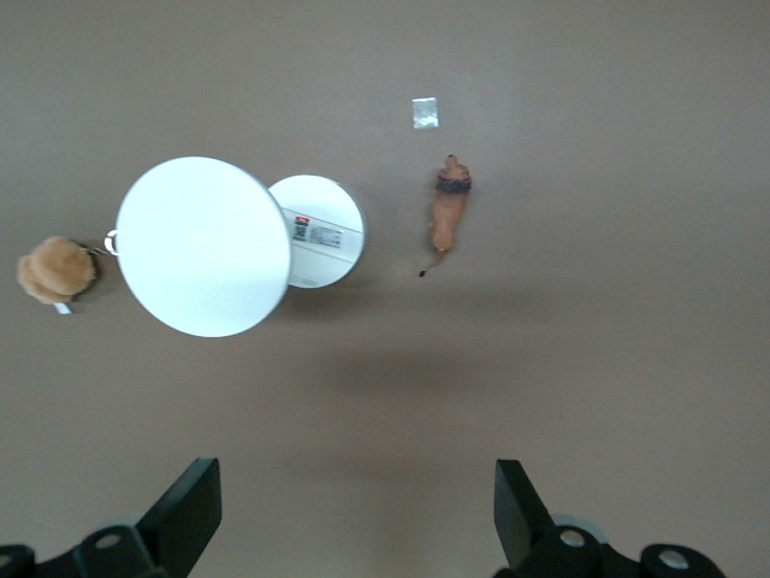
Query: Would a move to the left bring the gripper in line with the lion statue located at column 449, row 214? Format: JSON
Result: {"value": false}
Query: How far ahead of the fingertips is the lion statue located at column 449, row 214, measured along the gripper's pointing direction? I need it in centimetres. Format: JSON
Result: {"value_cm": 30.3}
